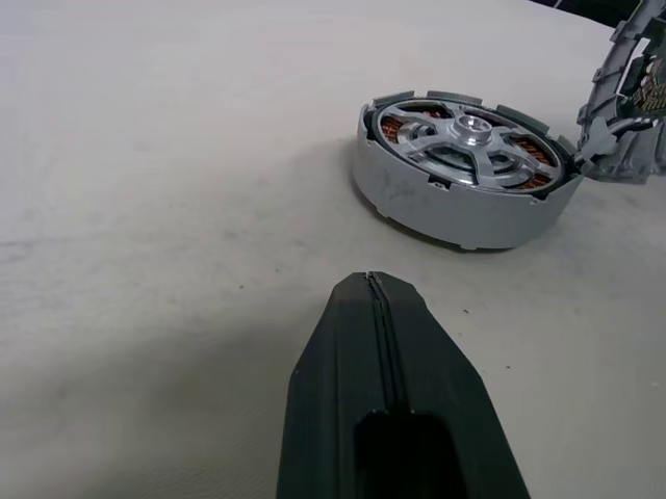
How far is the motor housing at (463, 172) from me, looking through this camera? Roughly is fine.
about 15 cm
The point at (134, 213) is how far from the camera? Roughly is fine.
about 14 cm
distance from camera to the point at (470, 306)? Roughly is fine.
about 13 cm
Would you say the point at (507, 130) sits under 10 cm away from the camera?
no
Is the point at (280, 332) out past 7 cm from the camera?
yes
